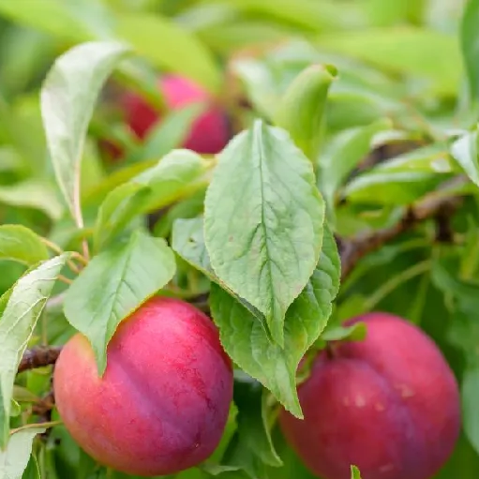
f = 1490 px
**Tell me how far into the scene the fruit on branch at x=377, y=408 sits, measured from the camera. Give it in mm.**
457 mm

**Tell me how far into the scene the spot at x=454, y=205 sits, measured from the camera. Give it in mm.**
512 mm

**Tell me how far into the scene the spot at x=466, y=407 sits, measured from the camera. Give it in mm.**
483 mm

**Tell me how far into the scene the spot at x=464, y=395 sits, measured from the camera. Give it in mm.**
486 mm

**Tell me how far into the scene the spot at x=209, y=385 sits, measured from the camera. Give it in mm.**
417 mm

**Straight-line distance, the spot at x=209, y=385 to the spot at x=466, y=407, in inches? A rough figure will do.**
4 in

